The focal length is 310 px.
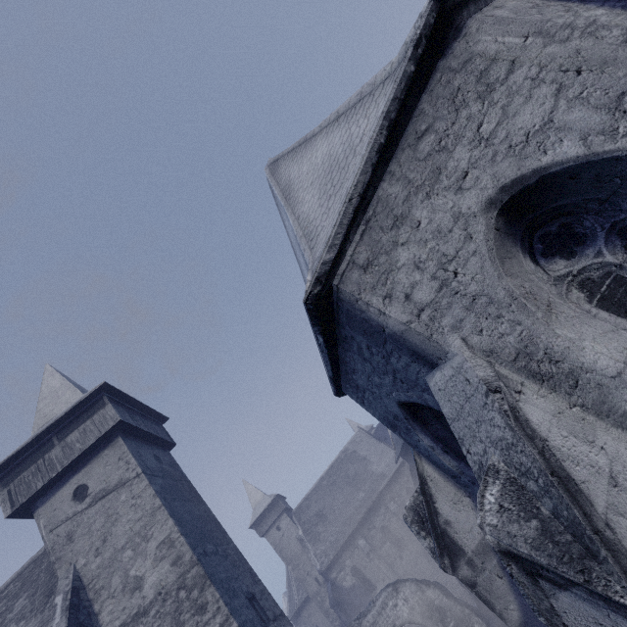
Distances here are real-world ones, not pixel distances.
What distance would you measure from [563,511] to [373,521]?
35.0 metres

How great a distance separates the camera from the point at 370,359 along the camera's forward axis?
3850 mm

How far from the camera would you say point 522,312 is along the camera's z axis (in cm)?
243

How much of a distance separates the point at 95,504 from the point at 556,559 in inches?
473

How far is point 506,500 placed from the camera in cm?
190

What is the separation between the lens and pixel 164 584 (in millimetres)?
8156

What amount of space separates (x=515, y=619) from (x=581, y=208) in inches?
195

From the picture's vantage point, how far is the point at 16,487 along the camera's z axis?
970 centimetres

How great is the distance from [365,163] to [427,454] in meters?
3.94

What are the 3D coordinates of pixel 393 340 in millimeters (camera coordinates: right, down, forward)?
(822, 277, 3229)

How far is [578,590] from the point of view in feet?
5.15

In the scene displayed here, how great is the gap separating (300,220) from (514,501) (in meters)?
4.15

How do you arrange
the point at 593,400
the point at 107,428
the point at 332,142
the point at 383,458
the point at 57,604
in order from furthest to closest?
the point at 383,458 > the point at 107,428 > the point at 57,604 > the point at 332,142 > the point at 593,400

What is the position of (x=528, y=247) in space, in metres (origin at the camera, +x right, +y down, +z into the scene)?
(1.91, -0.59, 2.78)

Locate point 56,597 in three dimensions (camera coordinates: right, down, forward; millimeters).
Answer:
(-6639, 7322, 8094)

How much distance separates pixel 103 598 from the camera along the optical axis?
8.20 meters

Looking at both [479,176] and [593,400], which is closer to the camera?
[593,400]

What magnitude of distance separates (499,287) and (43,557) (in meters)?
14.7

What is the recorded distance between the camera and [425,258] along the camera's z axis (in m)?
2.83

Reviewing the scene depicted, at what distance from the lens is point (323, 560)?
29.4m

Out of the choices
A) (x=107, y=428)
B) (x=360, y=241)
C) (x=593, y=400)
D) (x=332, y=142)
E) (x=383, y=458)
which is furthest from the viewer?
(x=383, y=458)

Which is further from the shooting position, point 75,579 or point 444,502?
point 75,579

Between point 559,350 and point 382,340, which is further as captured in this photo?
point 382,340
